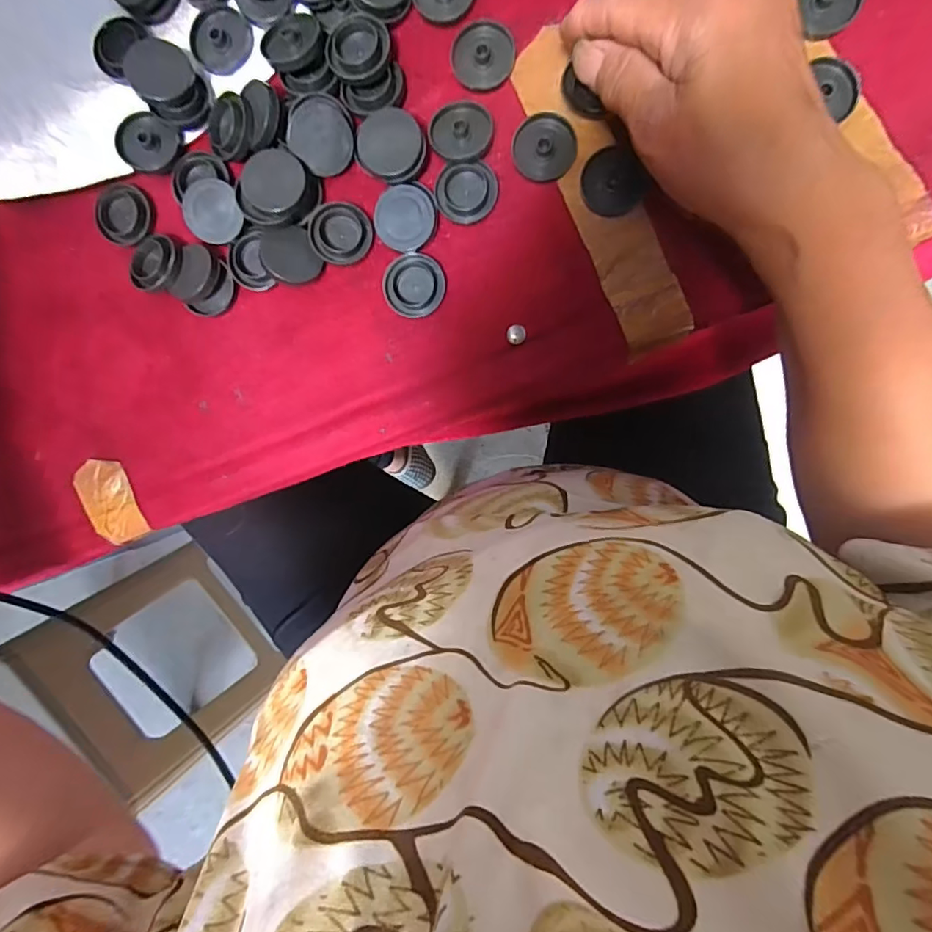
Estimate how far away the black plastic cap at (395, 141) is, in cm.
26.7
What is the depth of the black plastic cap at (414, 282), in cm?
28.8
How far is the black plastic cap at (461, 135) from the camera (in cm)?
27.6
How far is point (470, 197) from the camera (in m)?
0.28
